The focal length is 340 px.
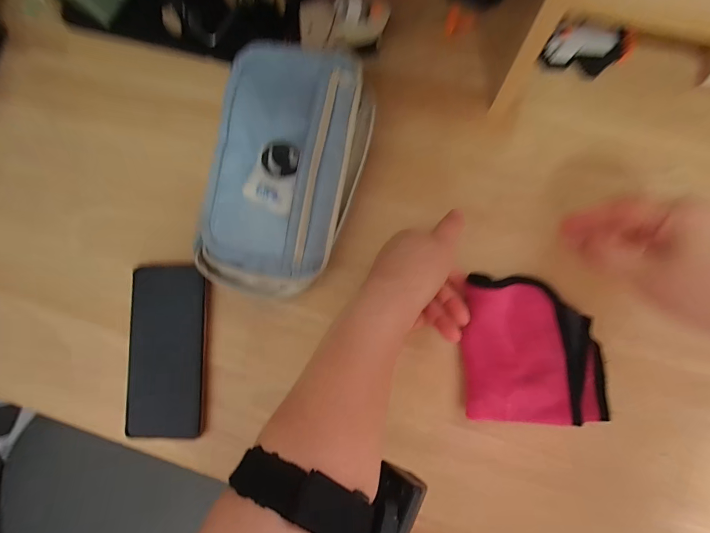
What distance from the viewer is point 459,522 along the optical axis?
0.949 feet

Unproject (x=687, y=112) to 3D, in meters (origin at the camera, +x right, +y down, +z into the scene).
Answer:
(0.306, -0.142, 0.313)

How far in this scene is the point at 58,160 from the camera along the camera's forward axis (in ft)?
1.216

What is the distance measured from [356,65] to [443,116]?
9.7 cm

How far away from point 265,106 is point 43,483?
2.380 feet

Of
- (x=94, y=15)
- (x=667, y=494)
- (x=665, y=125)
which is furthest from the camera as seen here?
(x=94, y=15)

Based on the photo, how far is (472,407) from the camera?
283 millimetres

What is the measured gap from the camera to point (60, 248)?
351mm

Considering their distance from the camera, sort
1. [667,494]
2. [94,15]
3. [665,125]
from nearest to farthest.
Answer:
[667,494], [665,125], [94,15]

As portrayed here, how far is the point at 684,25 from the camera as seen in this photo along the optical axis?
21.0 centimetres

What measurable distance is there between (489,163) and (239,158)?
0.230m

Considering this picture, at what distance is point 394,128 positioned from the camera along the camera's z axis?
12.86 inches

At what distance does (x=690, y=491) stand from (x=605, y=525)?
0.072 meters

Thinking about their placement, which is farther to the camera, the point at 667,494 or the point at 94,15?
the point at 94,15

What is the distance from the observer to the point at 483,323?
11.39 inches

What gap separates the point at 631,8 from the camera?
8.39 inches

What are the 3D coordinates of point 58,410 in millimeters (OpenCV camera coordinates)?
(-284, 137, 325)

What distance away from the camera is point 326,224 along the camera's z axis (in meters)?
0.291

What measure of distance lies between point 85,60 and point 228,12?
0.592 feet

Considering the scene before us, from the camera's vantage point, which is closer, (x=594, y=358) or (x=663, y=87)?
(x=594, y=358)

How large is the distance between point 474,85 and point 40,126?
463mm

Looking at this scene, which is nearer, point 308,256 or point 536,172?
point 308,256

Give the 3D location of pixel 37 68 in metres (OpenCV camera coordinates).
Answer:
(-0.350, -0.218, 0.373)
